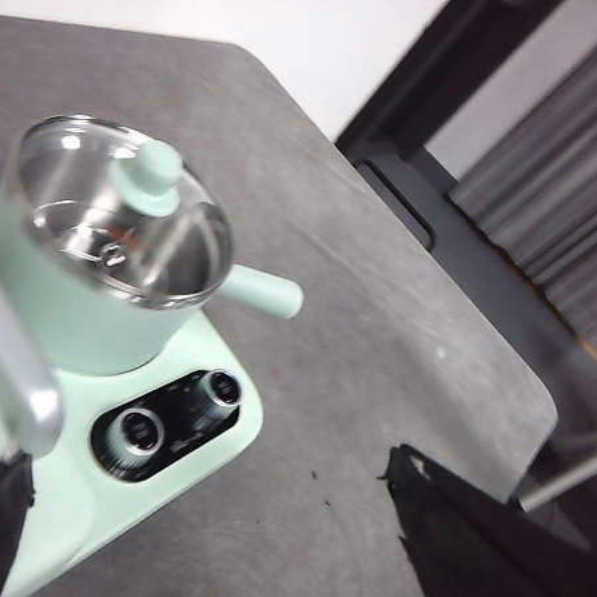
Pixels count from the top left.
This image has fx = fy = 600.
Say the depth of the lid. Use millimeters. 381 mm
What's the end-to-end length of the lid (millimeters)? 155 mm
